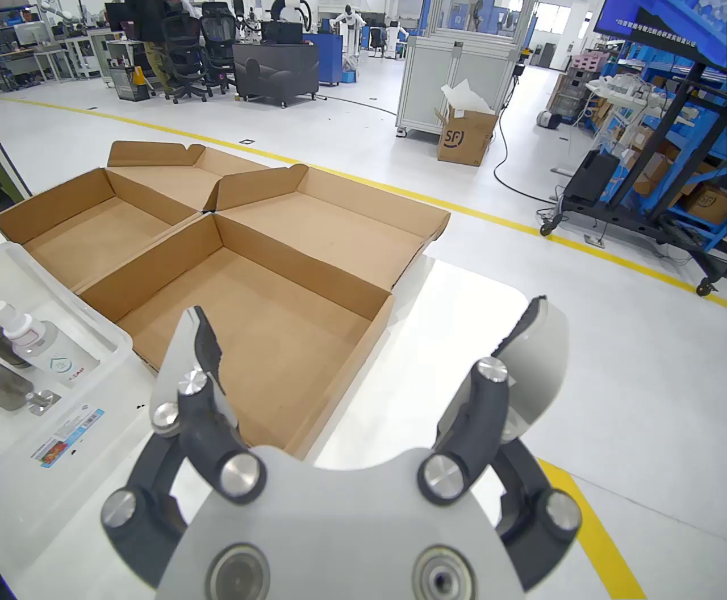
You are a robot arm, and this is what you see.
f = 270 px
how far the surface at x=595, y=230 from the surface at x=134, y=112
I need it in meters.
4.74 m
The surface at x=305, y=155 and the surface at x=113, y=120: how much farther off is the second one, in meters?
0.51 m
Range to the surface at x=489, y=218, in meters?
1.73 m
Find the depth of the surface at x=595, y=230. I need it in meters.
1.72 m
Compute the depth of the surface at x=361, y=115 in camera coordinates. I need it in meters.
3.23 m
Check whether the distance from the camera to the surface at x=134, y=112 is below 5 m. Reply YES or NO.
YES
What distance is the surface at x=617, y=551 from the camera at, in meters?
0.62 m
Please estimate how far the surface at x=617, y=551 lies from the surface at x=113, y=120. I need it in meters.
4.80 m
